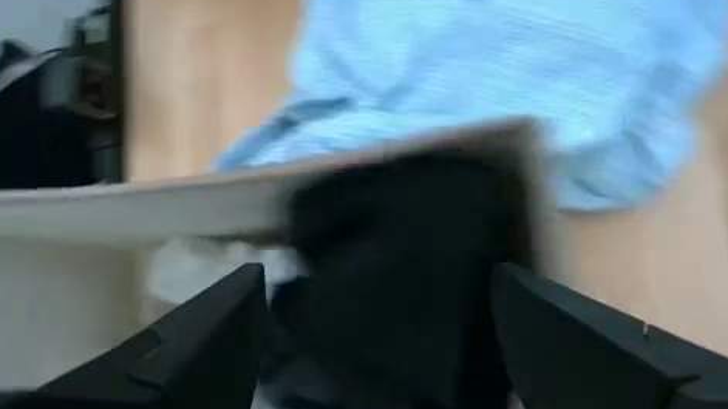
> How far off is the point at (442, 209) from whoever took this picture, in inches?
8 inches.
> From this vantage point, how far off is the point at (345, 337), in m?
0.20 metres.
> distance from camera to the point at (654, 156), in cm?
31 centimetres.
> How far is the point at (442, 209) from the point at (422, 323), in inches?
2 inches.
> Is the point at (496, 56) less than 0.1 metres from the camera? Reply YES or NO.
NO.
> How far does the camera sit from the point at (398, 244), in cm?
19 centimetres.
